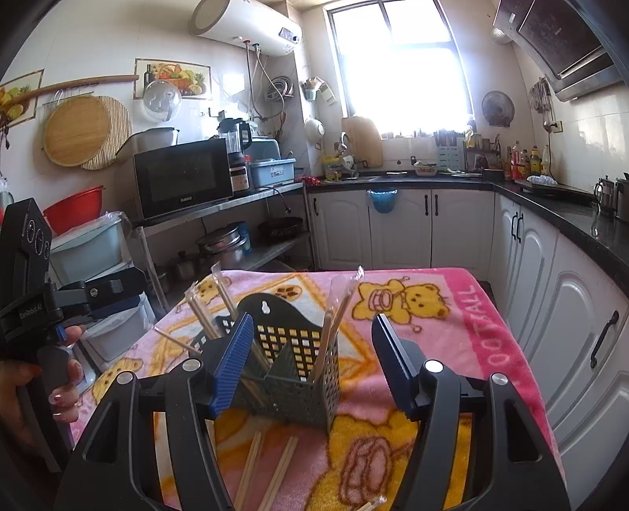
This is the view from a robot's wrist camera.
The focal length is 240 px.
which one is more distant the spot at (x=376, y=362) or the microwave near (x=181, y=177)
The microwave near (x=181, y=177).
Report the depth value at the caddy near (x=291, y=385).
221 millimeters.
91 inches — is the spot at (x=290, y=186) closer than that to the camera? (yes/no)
Yes.
